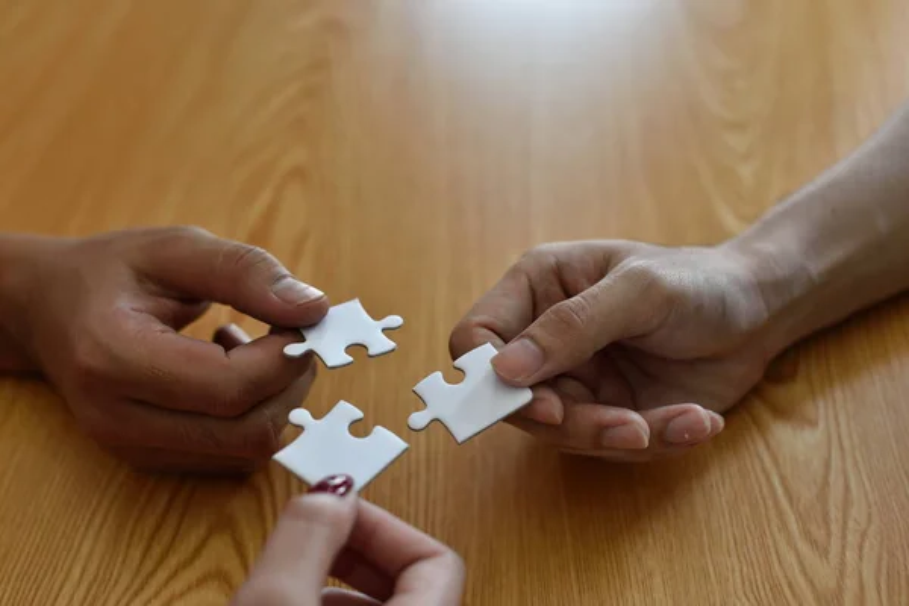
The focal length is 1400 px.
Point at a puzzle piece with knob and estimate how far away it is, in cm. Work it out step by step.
Location: (338, 447)
Endpoints: (276, 453), (406, 449)
Size in the image = √((406 − 276)² + (453 − 449)²) = 130 px
Physical size ≈ 4.3 cm
Distance from the camera = focal length × physical size / size in the image = 1400 × 4.3 / 130 = 46.3 cm
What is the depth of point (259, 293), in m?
0.509
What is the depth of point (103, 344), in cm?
51.1
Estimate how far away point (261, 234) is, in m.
0.615
